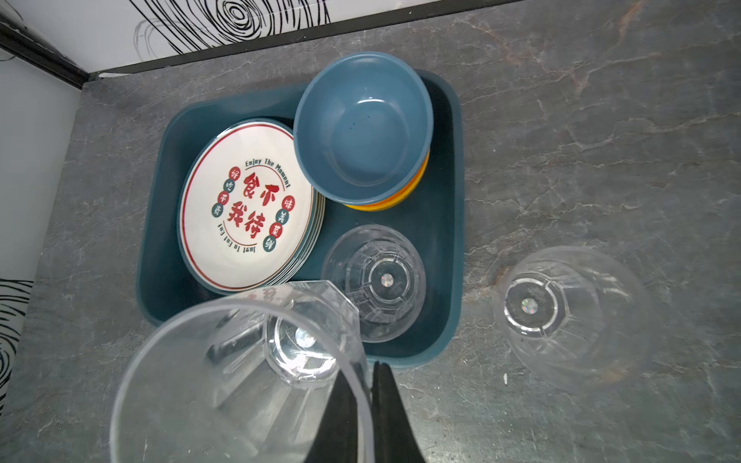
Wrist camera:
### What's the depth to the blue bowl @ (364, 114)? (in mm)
Roughly 246 mm

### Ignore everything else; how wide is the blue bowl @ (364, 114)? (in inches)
Roughly 4.6 in

